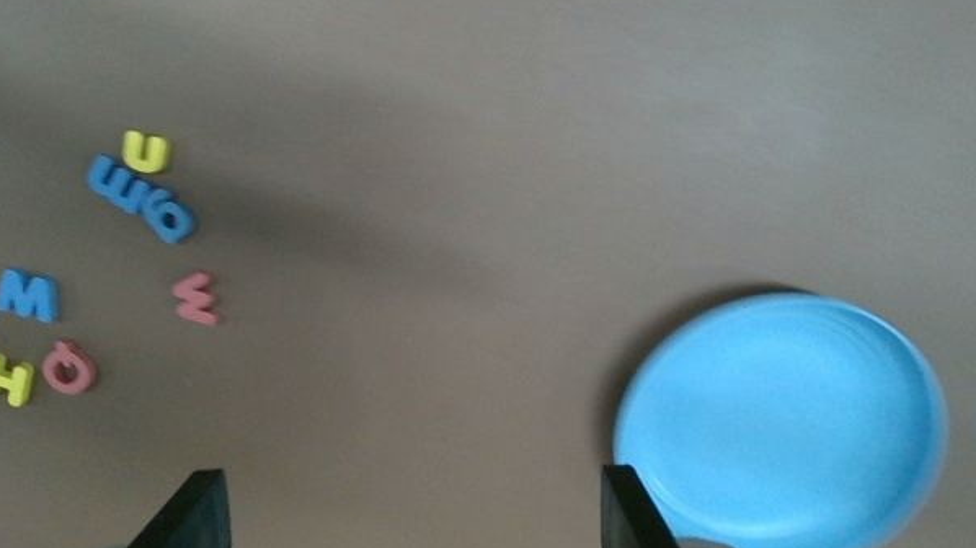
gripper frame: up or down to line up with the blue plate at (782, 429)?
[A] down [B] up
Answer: A
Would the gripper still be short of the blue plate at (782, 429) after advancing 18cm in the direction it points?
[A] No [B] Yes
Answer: B
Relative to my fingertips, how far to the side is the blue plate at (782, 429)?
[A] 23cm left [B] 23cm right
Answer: B
